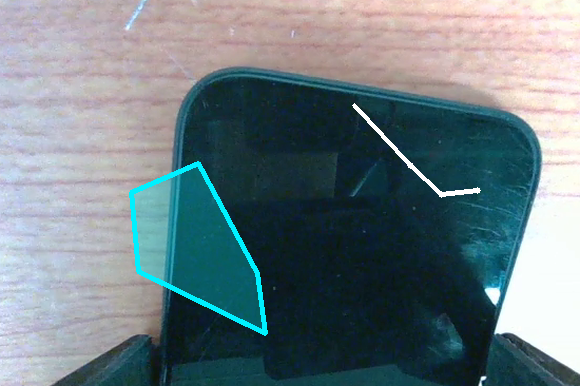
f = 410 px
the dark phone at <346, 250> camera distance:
8.7 cm
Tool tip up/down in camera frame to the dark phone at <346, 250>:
up
